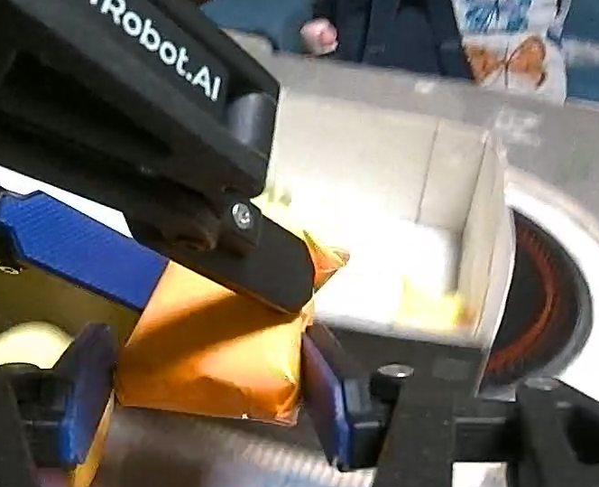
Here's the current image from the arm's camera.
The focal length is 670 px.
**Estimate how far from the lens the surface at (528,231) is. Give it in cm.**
42.2

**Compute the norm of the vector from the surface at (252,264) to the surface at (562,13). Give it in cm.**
173.9

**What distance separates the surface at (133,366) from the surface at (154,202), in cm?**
4.6

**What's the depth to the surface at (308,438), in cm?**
25.5

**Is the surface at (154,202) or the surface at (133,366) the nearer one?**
surface at (154,202)

